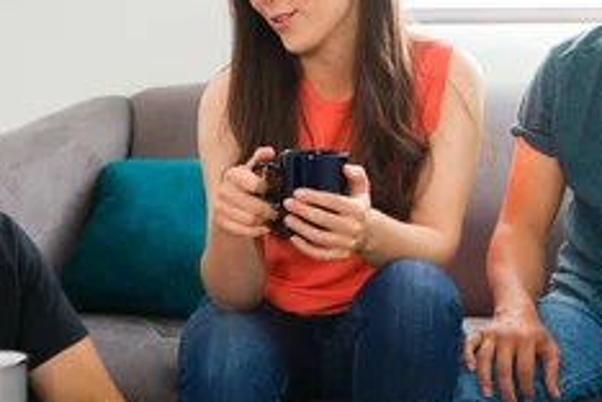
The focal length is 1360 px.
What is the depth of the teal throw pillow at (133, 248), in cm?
260.4
